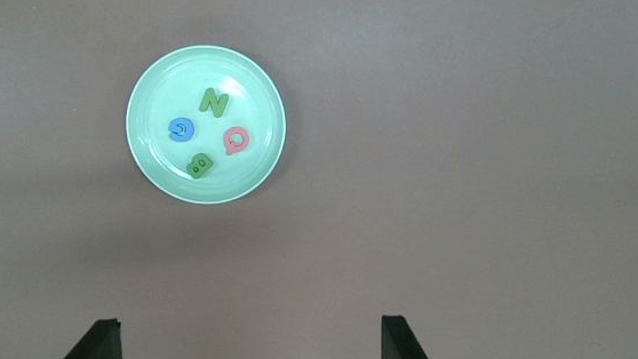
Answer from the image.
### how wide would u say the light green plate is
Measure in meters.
0.197 m

